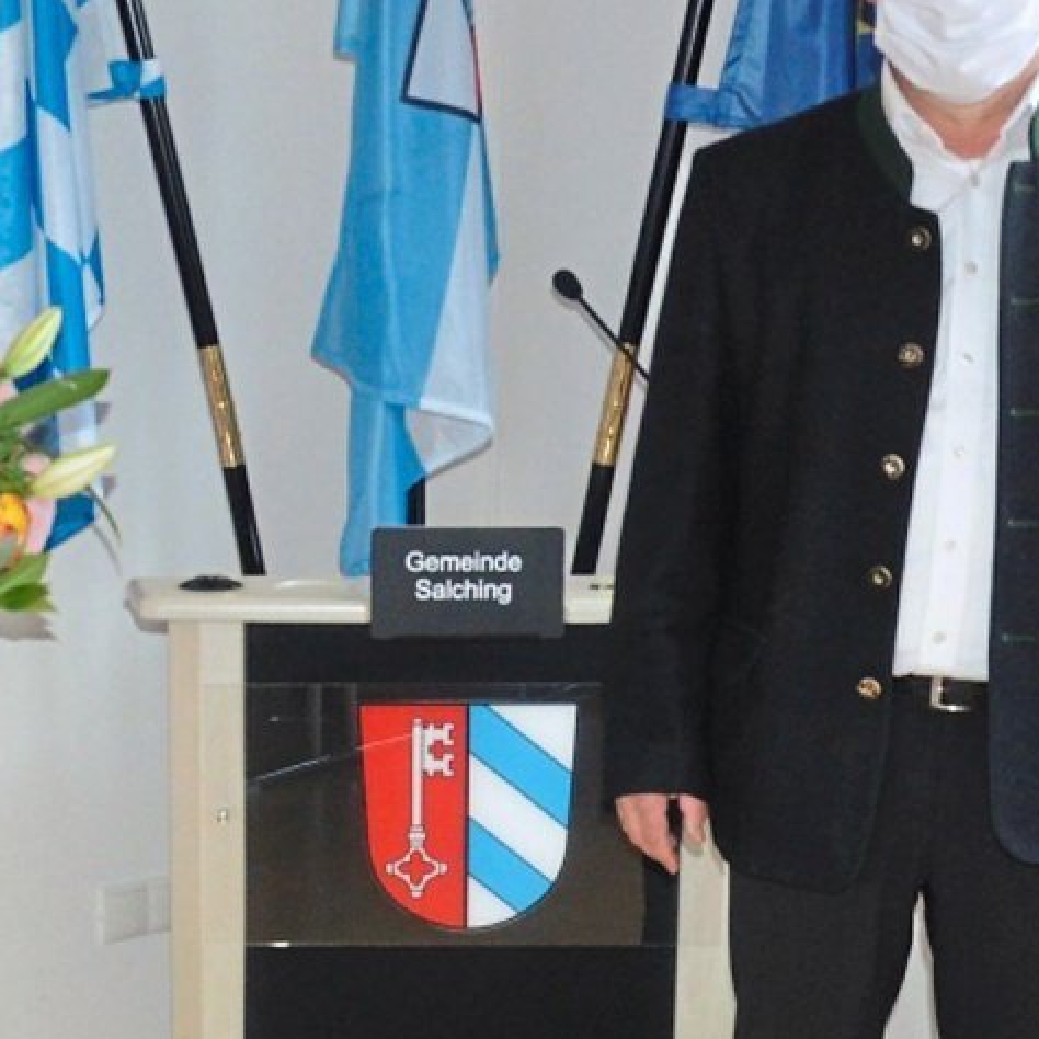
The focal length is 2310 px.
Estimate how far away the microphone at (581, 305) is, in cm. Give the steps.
Edge pixels: (555, 271), (645, 384)
Real span across the line of sight ≈ 19.3 cm
Span in the image = sqrt((645 - 555)^2 + (384 - 271)^2) = 144 px
Distance = focal length * real span / span in the image = 2310 * 19.3 / 144 = 309.6 cm
